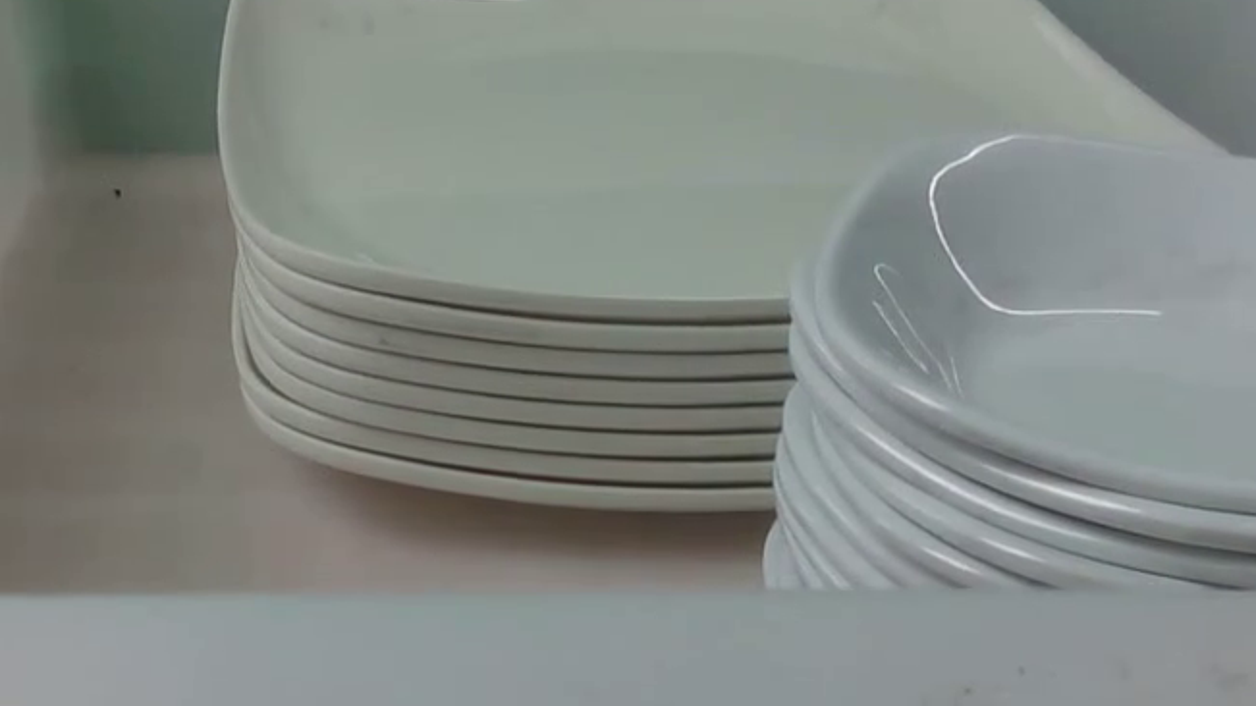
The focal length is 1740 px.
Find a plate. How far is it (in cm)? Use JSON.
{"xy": [541, 137], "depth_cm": 51.5}
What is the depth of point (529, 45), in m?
0.55
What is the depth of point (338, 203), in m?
0.47
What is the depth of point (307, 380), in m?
0.39
